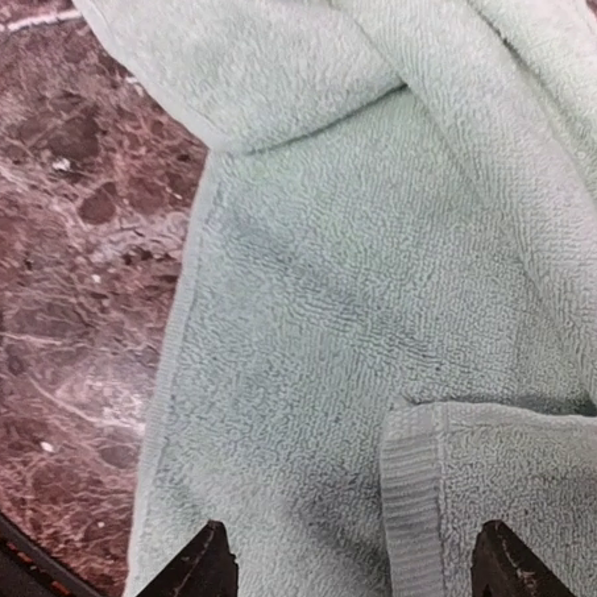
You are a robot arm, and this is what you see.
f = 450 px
aim check on the towel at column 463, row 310, tolerance 3 centimetres
Write 1 for yes and 0 for no. -> 0
How far must you still advance to be level with the towel? -> approximately 5.5 centimetres
